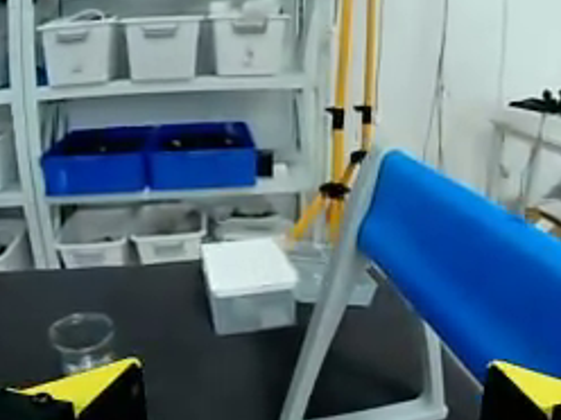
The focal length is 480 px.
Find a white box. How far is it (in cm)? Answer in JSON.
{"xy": [249, 283], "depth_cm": 54.9}
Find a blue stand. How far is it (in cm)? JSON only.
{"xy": [557, 294], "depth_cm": 15.9}
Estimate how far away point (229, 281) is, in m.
0.551
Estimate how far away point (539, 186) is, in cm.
294.0
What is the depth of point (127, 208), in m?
2.089
